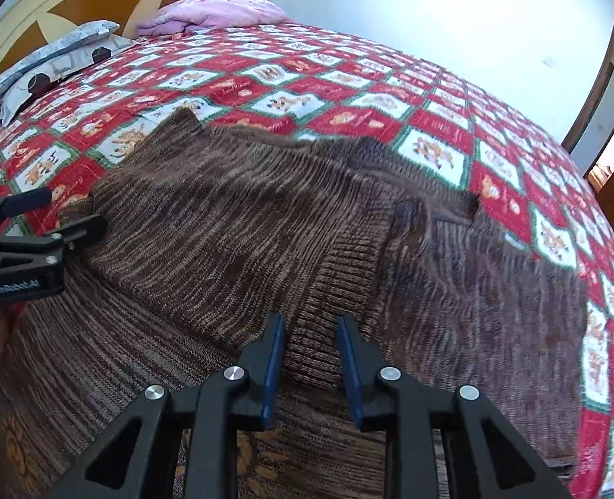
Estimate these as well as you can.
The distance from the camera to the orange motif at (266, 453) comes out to 8.5cm.
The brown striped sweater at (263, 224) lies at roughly 15.5cm from the camera.
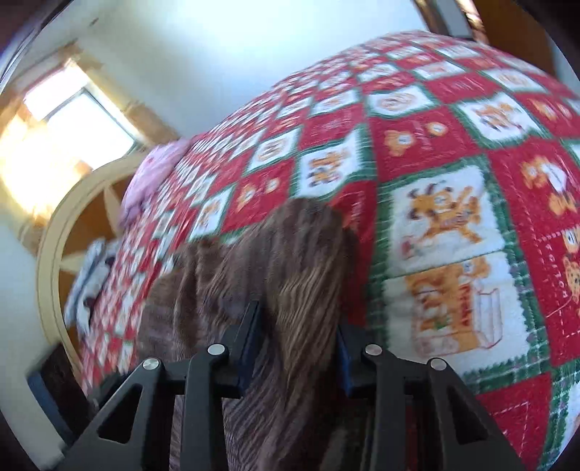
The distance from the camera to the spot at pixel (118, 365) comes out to 27.1cm.
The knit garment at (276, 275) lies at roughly 11.9cm from the camera.
